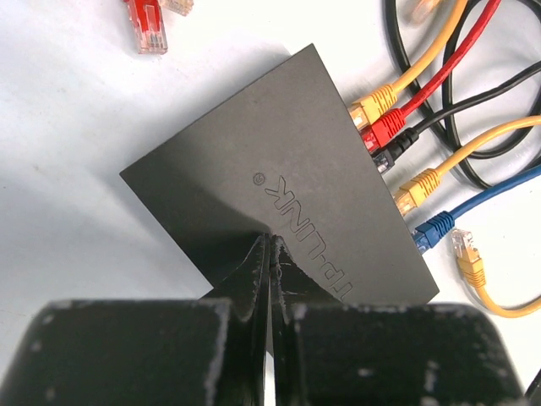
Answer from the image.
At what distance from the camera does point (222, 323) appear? 3.5 cm
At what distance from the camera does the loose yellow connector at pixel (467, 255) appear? 21.3 cm
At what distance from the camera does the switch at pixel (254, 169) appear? 14.1 cm
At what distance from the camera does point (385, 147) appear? 17.1 cm
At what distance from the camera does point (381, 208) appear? 16.5 cm
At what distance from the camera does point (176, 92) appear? 14.6 cm
